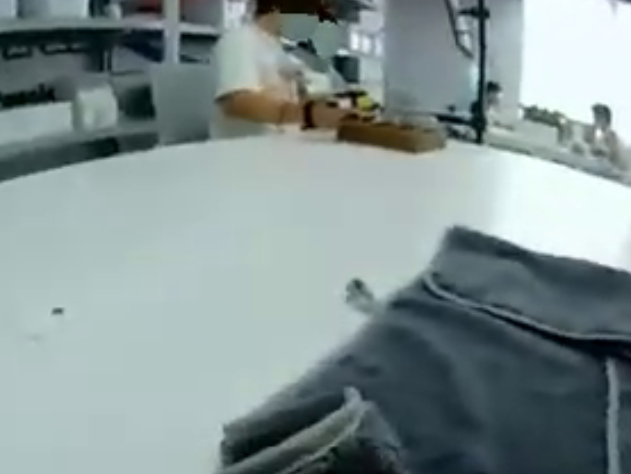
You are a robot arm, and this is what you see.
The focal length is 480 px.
point (x=190, y=19)-point (x=591, y=370) closer to camera ... point (x=591, y=370)
range to point (x=26, y=418) ... 20 cm
sensor-to-point (x=572, y=463) distance ... 20 cm
sensor-to-point (x=486, y=160) distance ... 140 cm
